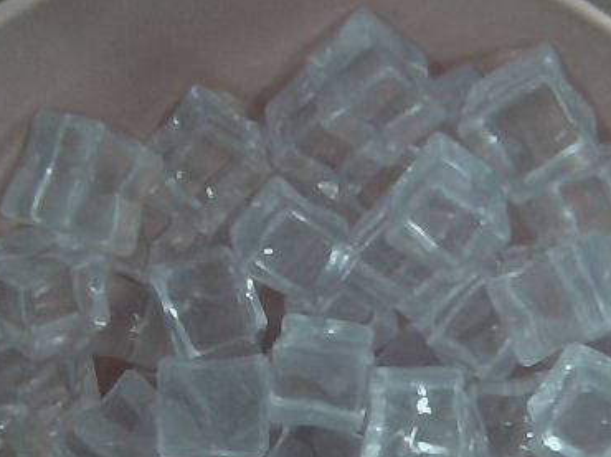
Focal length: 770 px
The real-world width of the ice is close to 2 cm.
